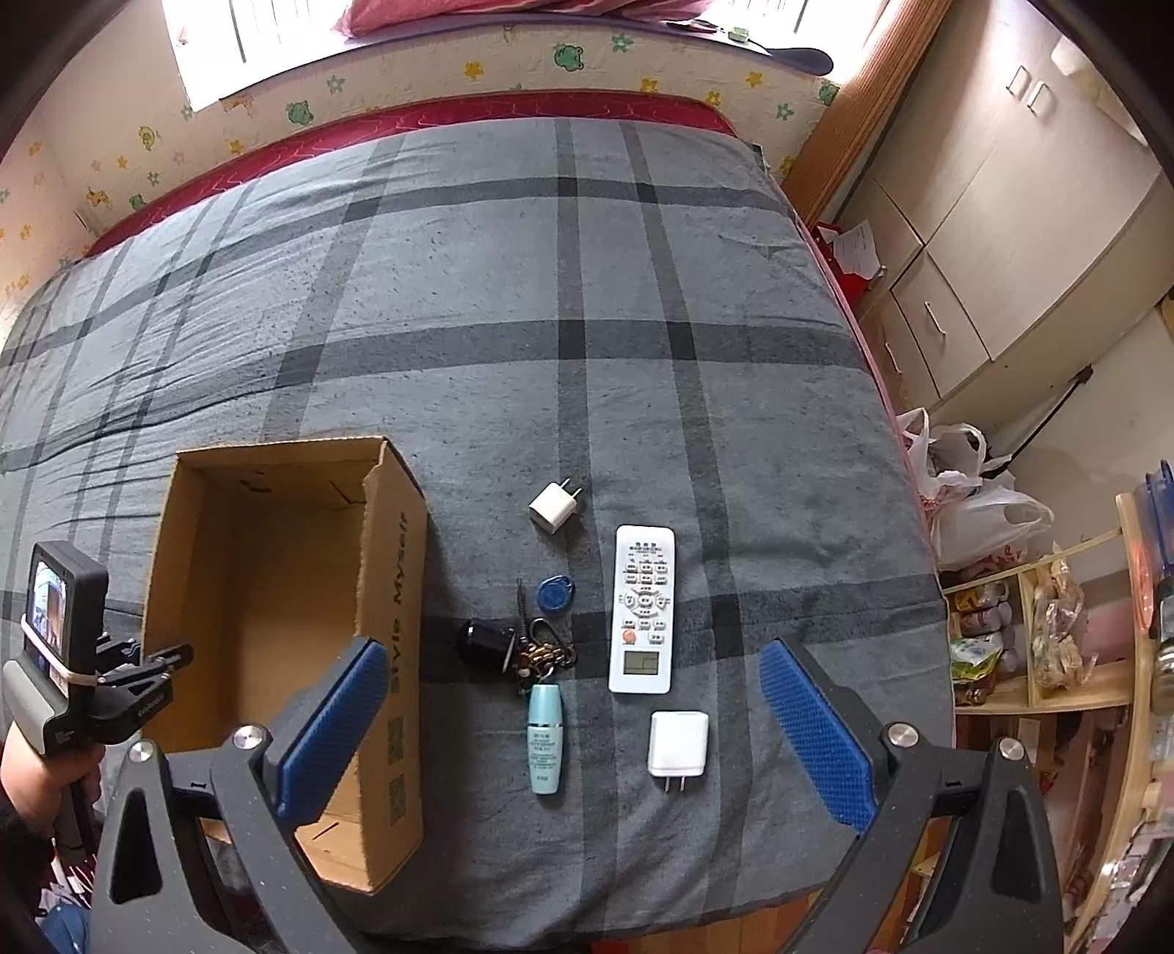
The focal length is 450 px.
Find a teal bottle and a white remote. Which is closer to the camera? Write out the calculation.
Teal bottle: at (547, 738), depth ≈ 30.4 cm
White remote: at (643, 610), depth ≈ 34.5 cm
Comparison: 30.4 < 34.5
Closer to the camera: teal bottle
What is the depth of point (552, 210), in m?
0.52
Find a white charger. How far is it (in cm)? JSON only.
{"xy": [678, 742], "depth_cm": 30.6}
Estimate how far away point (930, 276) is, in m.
0.76
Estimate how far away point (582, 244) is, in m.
0.50
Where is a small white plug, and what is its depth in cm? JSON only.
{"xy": [555, 505], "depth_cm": 36.5}
